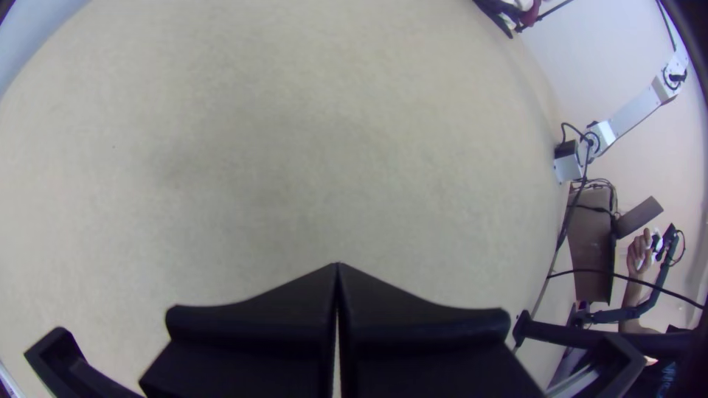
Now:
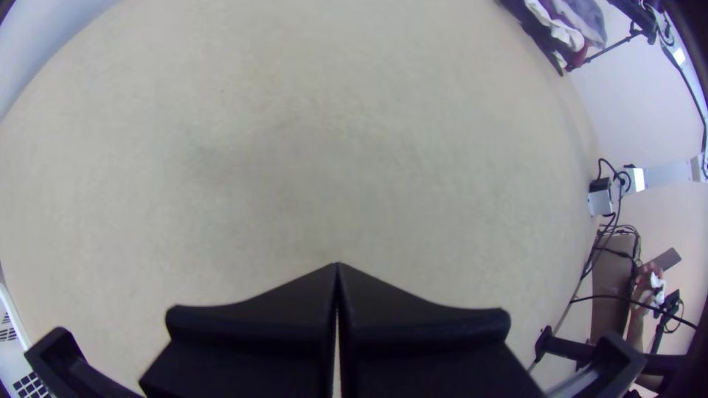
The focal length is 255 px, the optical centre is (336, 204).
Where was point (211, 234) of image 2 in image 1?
[134, 299]
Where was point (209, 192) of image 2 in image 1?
[122, 259]
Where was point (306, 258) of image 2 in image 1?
hidden
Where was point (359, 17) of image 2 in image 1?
[255, 17]
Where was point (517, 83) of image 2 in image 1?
[457, 54]
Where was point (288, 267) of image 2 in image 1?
hidden
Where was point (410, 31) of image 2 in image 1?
[318, 19]
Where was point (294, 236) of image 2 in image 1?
[208, 290]
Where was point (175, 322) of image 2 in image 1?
on the gripper
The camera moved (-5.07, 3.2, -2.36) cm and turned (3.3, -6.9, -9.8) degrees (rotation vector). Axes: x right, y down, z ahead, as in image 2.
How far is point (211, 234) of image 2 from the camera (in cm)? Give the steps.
Match in image 1: (134, 299)
Lens distortion: too large to triangulate
Estimated depth ≈ 17.3 cm
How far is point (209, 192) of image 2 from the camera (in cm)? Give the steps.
Match in image 1: (122, 259)
Lens distortion: too large to triangulate
Estimated depth ≈ 17.6 cm
